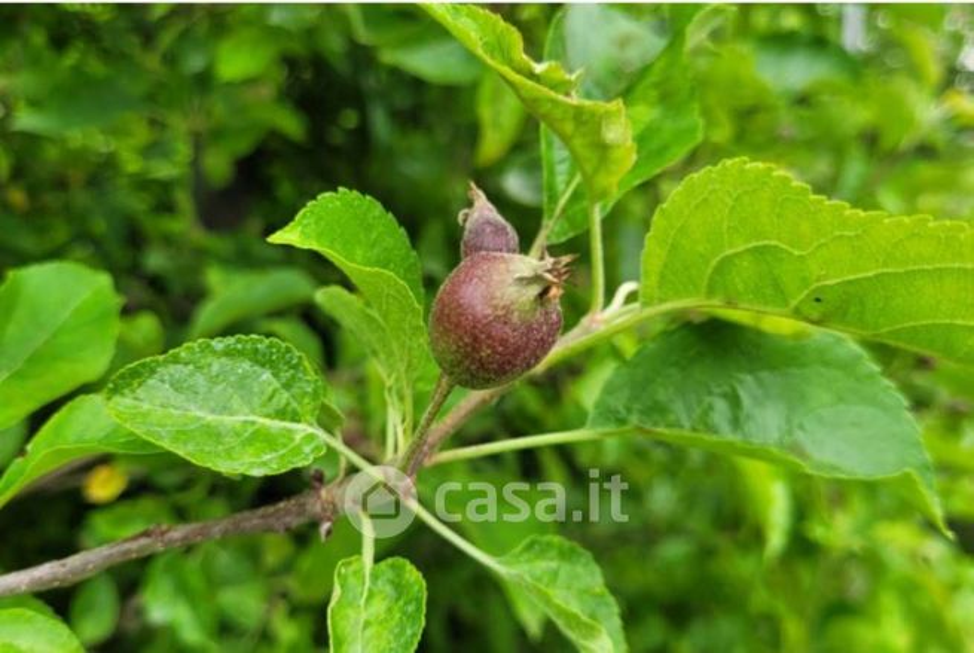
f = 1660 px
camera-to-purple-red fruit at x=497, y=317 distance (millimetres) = 223
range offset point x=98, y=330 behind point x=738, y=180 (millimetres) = 41
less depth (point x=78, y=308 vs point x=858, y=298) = point x=858, y=298
